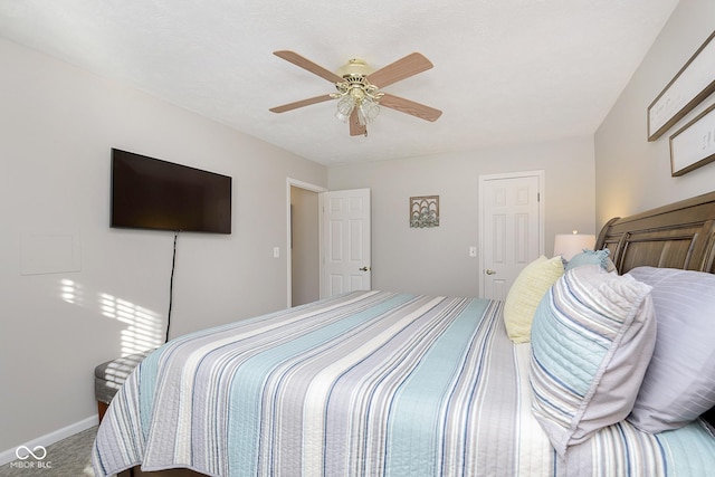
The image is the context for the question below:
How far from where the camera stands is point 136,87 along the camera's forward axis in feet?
7.95

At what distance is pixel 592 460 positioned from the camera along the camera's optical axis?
0.75m

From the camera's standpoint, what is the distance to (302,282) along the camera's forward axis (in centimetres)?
495

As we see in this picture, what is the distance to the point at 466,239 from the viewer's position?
3.99m

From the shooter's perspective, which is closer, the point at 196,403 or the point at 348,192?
the point at 196,403

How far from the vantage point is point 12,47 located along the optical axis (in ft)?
6.05

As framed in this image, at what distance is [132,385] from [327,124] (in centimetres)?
258

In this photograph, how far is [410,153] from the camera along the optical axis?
412cm

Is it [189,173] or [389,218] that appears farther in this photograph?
[389,218]

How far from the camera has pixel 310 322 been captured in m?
1.79

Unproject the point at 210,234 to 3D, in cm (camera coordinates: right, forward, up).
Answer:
(-139, 302, 4)

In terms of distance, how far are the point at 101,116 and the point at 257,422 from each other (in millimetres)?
2370

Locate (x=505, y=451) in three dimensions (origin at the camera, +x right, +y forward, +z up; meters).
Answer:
(0.37, 0.81, -0.54)

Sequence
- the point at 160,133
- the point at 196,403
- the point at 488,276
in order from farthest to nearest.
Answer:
the point at 488,276 → the point at 160,133 → the point at 196,403

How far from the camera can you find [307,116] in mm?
2957

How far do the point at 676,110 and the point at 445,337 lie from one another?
5.18ft

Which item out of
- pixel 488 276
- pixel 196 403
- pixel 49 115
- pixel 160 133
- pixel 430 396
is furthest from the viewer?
pixel 488 276

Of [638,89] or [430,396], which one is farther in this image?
[638,89]

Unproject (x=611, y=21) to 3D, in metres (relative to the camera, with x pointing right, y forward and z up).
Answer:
(1.36, 1.71, 1.16)

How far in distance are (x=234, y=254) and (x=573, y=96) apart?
335 cm

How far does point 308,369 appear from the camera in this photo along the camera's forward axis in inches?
44.4

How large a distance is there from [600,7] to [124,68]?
284 cm

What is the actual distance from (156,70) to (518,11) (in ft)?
7.42
